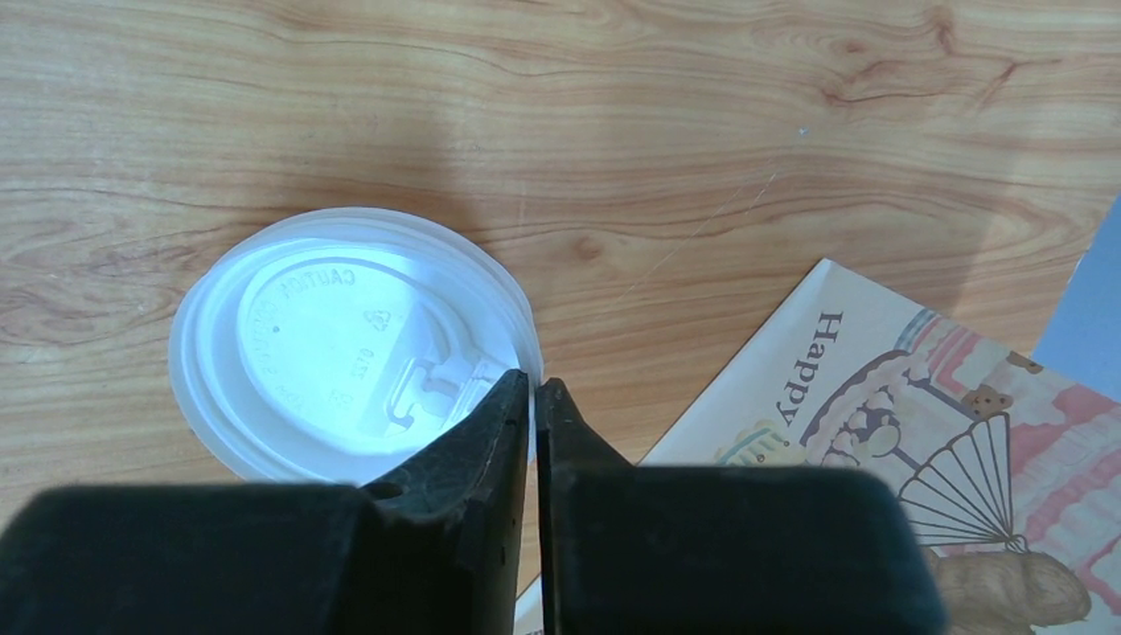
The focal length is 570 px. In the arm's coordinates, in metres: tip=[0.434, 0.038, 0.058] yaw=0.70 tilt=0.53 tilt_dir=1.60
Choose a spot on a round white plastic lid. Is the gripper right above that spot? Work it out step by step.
Round white plastic lid: at (329, 359)
Going straight down, the gripper lands at: (520, 362)
Offset right in the picture ≈ -0.051 m
Offset up in the picture ≈ 0.000 m
Picture right, in the arm's axes = (cos(yaw), sin(yaw)) = (cos(0.70), sin(0.70)) = (0.765, 0.644)
Picture up, in the arm's axes = (-sin(yaw), cos(yaw)) = (-0.644, 0.765)
Move = offset right × picture right + offset up × picture up = -0.051 × (0.765, 0.644) + 0.000 × (-0.644, 0.765) = (-0.039, -0.033) m
Target = tip + move = (0.434, 0.038) + (-0.039, -0.033) = (0.395, 0.005) m
Distance to move = √((-0.039)² + (-0.033)²) = 0.051 m
Lined up (within 0.02 m)? 0.051 ≥ 0.02, so no
